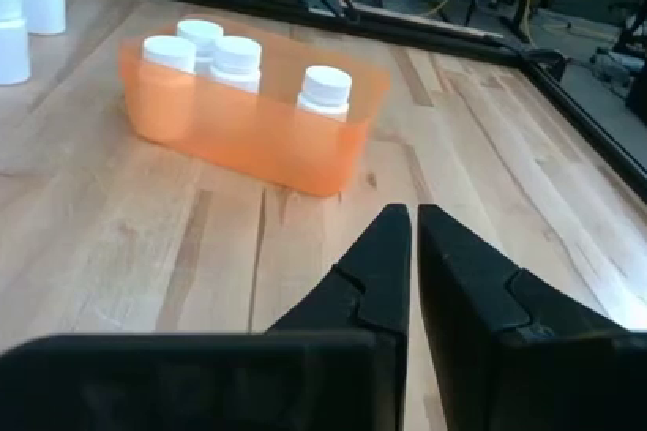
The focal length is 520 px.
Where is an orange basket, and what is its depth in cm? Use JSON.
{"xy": [242, 130], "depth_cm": 36.3}
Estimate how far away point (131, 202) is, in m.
0.321
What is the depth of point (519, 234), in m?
0.395
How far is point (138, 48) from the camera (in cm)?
37.1
